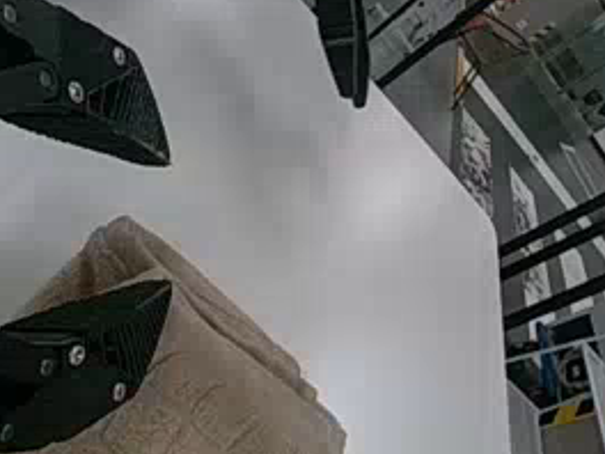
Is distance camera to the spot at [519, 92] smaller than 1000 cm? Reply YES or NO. YES
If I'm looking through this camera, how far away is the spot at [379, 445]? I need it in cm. Approximately 37.9 cm
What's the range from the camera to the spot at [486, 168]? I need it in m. Approximately 3.846 m
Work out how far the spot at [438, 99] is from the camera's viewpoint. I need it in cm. Approximately 381.2 cm
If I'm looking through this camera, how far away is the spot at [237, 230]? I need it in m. Approximately 0.385 m
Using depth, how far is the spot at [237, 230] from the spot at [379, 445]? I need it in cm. Approximately 19.7 cm
